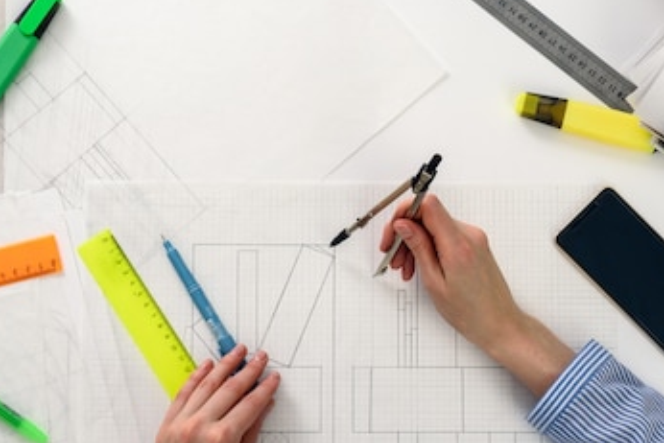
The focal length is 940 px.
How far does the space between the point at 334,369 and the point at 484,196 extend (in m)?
0.22

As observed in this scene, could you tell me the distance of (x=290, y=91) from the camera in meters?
0.93

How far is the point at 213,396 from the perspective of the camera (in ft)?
2.90

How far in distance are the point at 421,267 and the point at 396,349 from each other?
0.09m

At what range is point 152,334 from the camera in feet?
3.02

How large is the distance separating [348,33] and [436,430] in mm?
399

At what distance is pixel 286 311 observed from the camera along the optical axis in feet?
3.01

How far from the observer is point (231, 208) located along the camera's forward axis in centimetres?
93

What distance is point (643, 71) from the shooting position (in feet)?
2.92

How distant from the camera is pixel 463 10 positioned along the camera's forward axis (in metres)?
0.94

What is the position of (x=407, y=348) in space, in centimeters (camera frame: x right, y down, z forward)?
(7, 12, 91)

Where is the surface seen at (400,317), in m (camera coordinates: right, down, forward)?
(0.07, 0.09, 0.92)

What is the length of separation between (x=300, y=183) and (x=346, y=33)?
0.16m

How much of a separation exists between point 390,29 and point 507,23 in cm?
12

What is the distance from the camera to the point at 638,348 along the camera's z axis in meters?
0.91

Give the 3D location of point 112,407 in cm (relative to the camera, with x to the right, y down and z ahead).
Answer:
(-21, 18, 91)

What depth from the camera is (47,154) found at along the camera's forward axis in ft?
3.07

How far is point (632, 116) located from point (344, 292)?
0.33 meters
